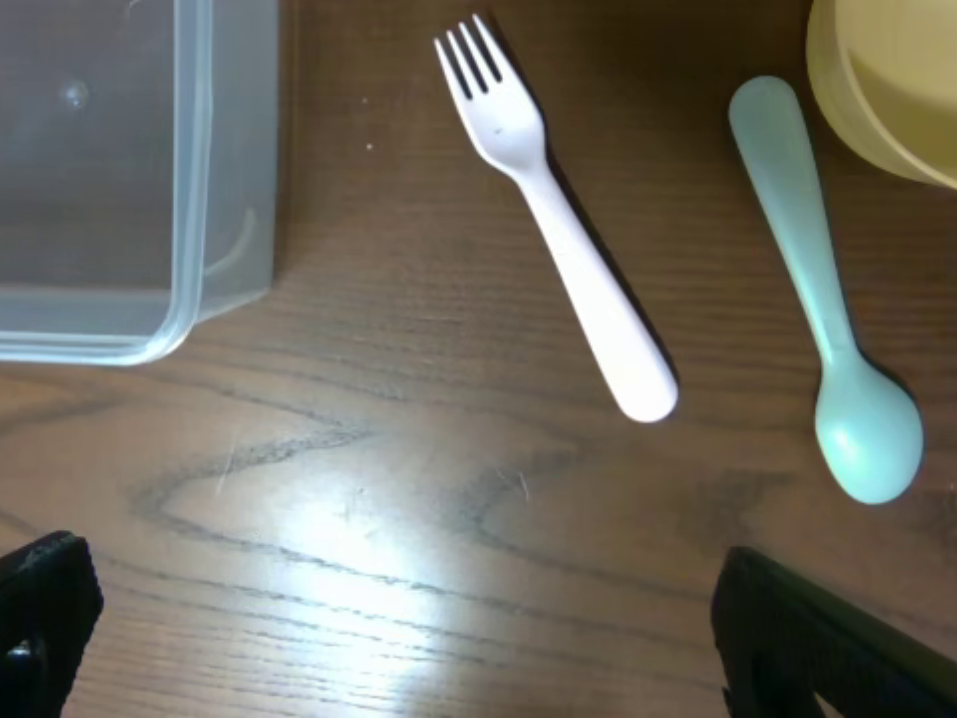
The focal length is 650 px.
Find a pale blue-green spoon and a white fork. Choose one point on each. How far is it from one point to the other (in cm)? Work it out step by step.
Pale blue-green spoon: at (868, 415), depth ≈ 22.9 cm
White fork: at (501, 112), depth ≈ 23.6 cm
Gap in the image plane ≈ 17.0 cm
Depth gap = 23.6 - 22.9 = 0.7 cm
Distance = √(gap in the image plane² + depth gap²) = √(17.0² + 0.7²) = 17.0 cm
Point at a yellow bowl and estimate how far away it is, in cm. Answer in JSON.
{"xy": [922, 62], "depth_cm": 21.5}
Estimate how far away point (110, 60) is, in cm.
25.7
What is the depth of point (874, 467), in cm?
23.1
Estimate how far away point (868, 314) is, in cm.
23.1
